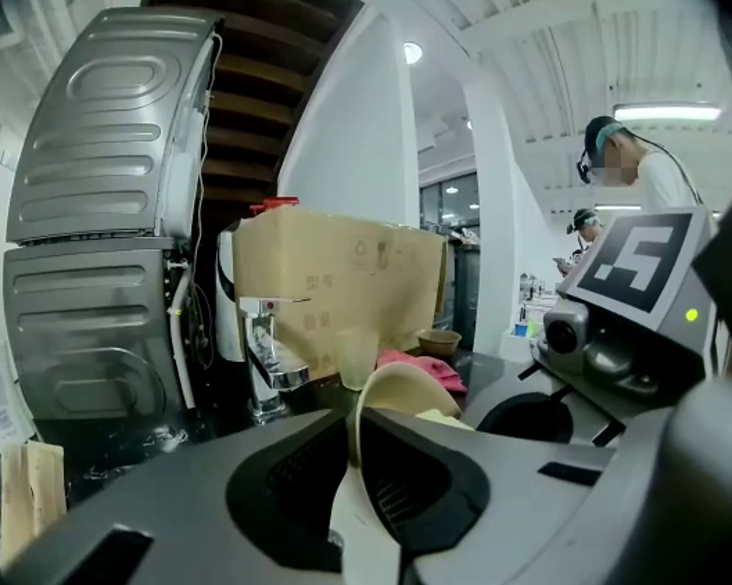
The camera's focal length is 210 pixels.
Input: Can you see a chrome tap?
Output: yes
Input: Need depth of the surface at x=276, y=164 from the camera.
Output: 5.1 feet
